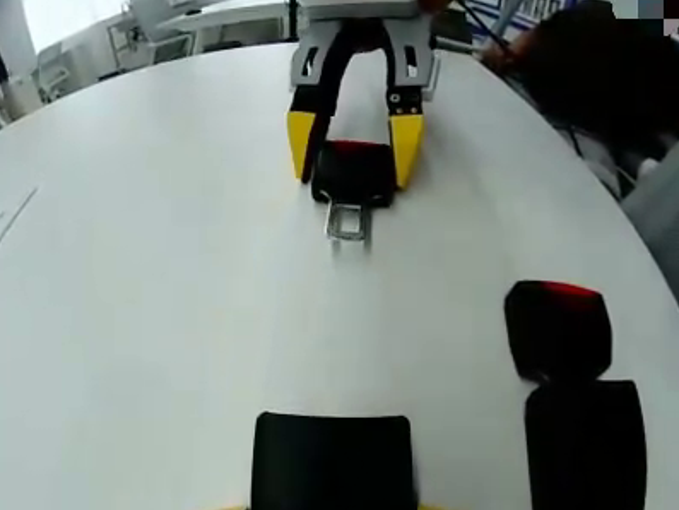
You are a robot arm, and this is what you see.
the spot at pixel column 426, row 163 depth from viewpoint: 27.0 cm
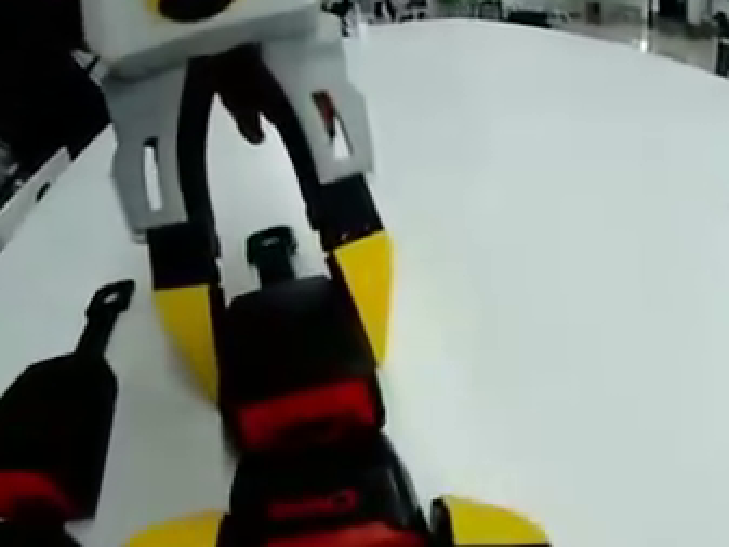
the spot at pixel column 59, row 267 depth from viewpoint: 28.1 cm
